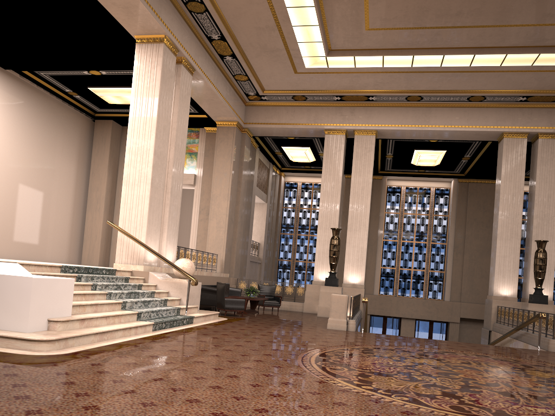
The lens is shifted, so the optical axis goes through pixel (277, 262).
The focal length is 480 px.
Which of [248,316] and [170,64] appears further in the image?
[248,316]

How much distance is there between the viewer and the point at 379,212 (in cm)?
2274

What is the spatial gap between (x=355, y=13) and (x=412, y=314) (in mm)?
14022

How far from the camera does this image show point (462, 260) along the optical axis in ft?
71.6

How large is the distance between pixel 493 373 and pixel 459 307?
620 inches

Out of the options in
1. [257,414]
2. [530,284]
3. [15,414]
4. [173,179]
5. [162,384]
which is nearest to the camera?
[15,414]

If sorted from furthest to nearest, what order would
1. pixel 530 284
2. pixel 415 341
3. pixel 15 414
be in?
pixel 530 284
pixel 415 341
pixel 15 414

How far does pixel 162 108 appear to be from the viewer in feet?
36.2

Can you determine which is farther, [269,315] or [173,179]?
[269,315]

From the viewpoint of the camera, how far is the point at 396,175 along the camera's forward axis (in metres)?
22.4

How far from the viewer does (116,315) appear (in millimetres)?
7350

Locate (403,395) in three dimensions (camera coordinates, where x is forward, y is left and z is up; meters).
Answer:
(4.72, -1.25, -1.31)

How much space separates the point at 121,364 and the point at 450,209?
20060 mm

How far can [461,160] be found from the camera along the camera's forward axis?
19.5m

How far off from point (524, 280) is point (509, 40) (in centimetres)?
744

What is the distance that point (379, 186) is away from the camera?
74.7ft

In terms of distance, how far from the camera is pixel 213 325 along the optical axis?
9.68 m

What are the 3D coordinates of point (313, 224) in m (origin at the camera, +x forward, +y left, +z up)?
(23.92, -1.81, 1.92)

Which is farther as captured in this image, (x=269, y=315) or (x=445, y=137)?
(x=445, y=137)

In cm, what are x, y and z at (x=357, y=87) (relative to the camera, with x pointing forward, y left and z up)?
(1514, -255, 556)

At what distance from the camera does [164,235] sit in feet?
38.6

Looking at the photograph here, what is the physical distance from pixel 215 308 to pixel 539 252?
31.4 feet

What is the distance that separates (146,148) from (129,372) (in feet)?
24.0
